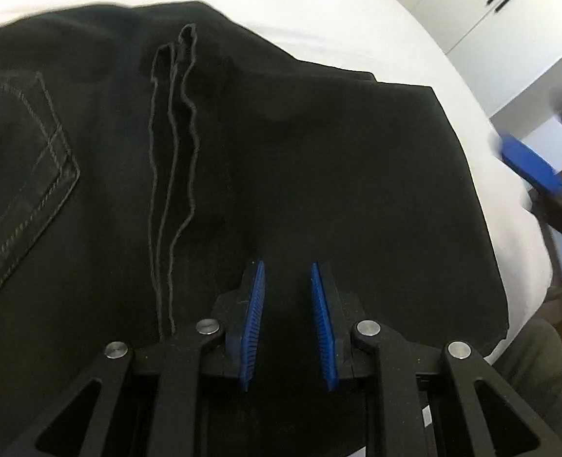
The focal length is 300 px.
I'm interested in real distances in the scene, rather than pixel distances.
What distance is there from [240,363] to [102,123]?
149mm

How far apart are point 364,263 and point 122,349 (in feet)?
0.419

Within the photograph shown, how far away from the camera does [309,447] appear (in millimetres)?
116

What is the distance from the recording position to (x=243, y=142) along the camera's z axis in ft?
0.534

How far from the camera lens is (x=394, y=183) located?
0.184m

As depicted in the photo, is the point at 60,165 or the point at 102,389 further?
the point at 60,165

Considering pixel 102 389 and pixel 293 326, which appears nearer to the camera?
pixel 102 389

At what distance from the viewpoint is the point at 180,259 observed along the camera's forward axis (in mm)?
132

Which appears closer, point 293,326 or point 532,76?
point 293,326

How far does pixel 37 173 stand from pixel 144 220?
65mm

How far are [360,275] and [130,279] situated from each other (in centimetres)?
11.5

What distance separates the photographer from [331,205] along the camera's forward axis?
16.6 cm

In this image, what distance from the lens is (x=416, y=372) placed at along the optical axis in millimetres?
67

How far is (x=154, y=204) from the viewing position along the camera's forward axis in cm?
13.7

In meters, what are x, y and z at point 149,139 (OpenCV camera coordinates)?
(-0.072, -0.047, 0.148)

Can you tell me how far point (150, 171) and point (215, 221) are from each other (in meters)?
0.043

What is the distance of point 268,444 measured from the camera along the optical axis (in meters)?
0.112

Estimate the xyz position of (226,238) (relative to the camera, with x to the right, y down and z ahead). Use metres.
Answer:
(-0.026, 0.005, 0.142)

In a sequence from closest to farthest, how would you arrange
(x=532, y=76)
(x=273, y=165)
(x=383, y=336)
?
(x=383, y=336) < (x=273, y=165) < (x=532, y=76)

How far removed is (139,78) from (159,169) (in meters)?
0.073

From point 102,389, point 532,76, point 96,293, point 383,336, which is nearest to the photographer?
point 102,389

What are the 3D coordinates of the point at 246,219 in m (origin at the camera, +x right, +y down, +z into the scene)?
(-0.017, -0.004, 0.149)

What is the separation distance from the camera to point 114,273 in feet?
0.393
